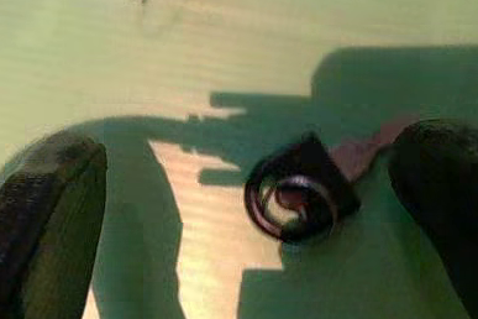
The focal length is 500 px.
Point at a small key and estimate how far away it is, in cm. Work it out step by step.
Pixel: (300, 194)
Edges: (254, 221), (395, 138)
Size in pixels = √((395 - 254)² + (221 - 138)²) = 164 px
Real size ≈ 3.6 cm
Distance from the camera = focal length × real size / size in pixels = 500 × 3.6 / 164 = 11.0 cm
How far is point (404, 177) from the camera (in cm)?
10.1
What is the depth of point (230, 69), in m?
0.12
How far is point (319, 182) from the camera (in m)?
0.11
